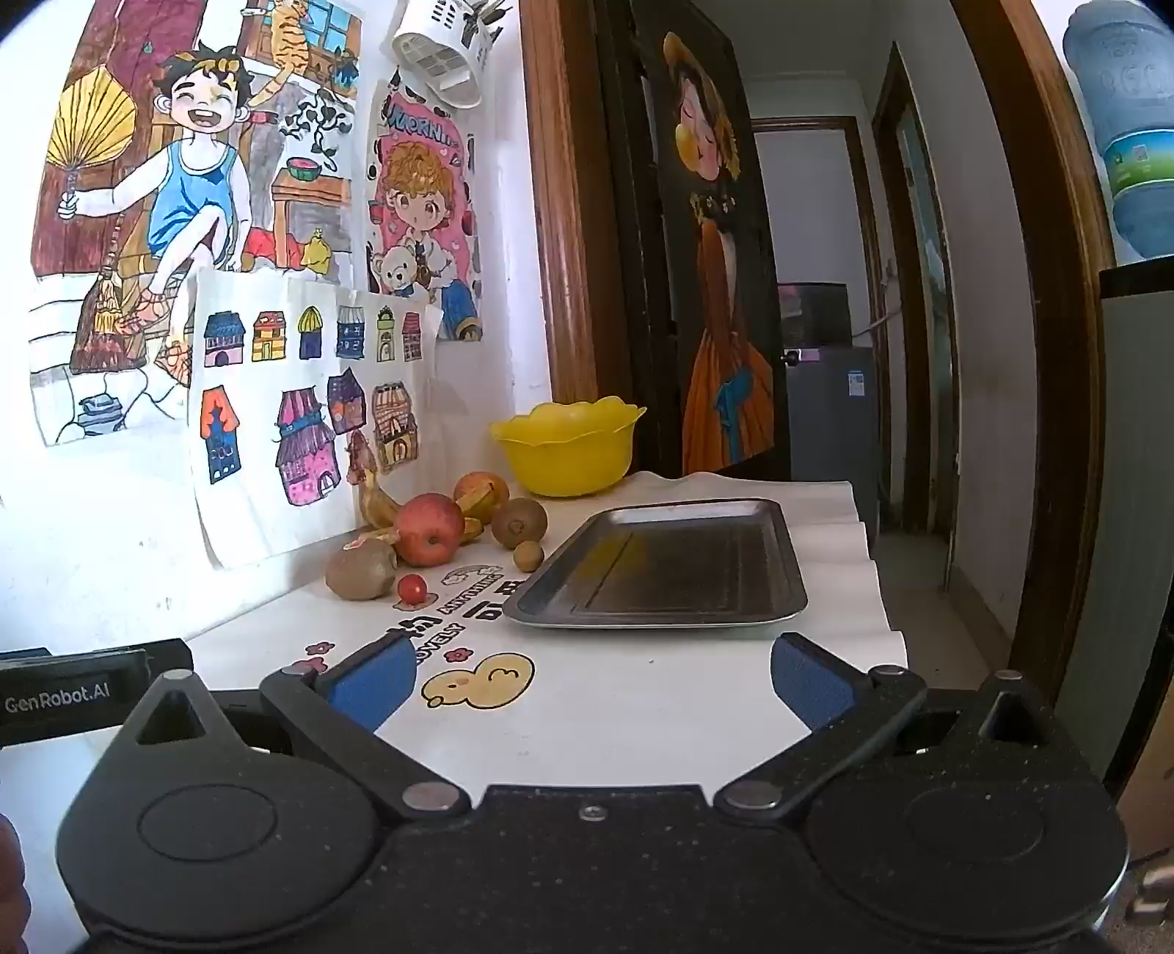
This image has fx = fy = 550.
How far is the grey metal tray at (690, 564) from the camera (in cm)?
43.3
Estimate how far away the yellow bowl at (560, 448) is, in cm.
72.8
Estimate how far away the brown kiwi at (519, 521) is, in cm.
55.0
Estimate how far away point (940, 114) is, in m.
1.075
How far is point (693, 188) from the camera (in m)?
1.159
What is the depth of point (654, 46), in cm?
100.8
